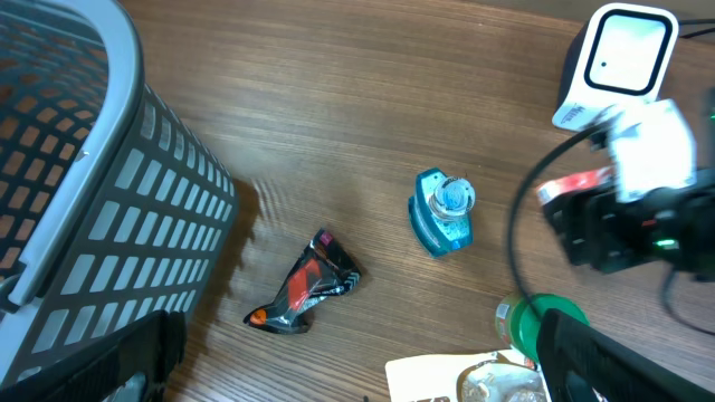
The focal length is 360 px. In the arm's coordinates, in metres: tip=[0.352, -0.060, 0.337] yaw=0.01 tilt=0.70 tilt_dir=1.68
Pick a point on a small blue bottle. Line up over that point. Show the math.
Small blue bottle: pixel (440, 204)
Spot straight below the gripper: (381, 297)
Error right in the picture ≈ 0.049 m
Error up in the picture ≈ 0.073 m
Picture right, in the arm's axes = (cos(yaw), sin(yaw)) = (cos(0.01), sin(0.01)) = (1.000, 0.010)
Picture up, in the arm's axes = (-sin(yaw), cos(yaw)) = (-0.010, 1.000)
Move = error right * picture right + error up * picture up = 0.049 * (1.000, 0.010) + 0.073 * (-0.010, 1.000) = (0.048, 0.073) m
Goal = tip + move = (0.352, -0.060) + (0.048, 0.073) = (0.400, 0.013) m
Length of the move = sqrt(0.048^2 + 0.073^2) = 0.087 m
Lined up already (within 0.02 m)? 0.087 >= 0.02, so no
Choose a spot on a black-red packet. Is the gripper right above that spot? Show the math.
Black-red packet: pixel (324, 275)
Spot straight below the gripper: (381, 297)
Error right in the picture ≈ -0.067 m
Error up in the picture ≈ 0.026 m
Picture right, in the arm's axes = (cos(yaw), sin(yaw)) = (cos(0.01), sin(0.01)) = (1.000, 0.010)
Picture up, in the arm's axes = (-sin(yaw), cos(yaw)) = (-0.010, 1.000)
Move = error right * picture right + error up * picture up = -0.067 * (1.000, 0.010) + 0.026 * (-0.010, 1.000) = (-0.067, 0.025) m
Goal = tip + move = (0.352, -0.060) + (-0.067, 0.025) = (0.285, -0.035) m
Length of the move = sqrt((-0.067)^2 + 0.025^2) = 0.072 m
Lined up (within 0.02 m)? 0.072 >= 0.02, so no
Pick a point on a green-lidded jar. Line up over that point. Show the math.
Green-lidded jar: pixel (517, 323)
Spot straight below the gripper: (381, 297)
Error right in the picture ≈ 0.130 m
Error up in the picture ≈ -0.021 m
Picture right, in the arm's axes = (cos(yaw), sin(yaw)) = (cos(0.01), sin(0.01)) = (1.000, 0.010)
Picture up, in the arm's axes = (-sin(yaw), cos(yaw)) = (-0.010, 1.000)
Move = error right * picture right + error up * picture up = 0.130 * (1.000, 0.010) + (-0.021) * (-0.010, 1.000) = (0.130, -0.020) m
Goal = tip + move = (0.352, -0.060) + (0.130, -0.020) = (0.482, -0.080) m
Length of the move = sqrt(0.130^2 + (-0.020)^2) = 0.132 m
Lined up already (within 0.02 m)? 0.132 >= 0.02, so no
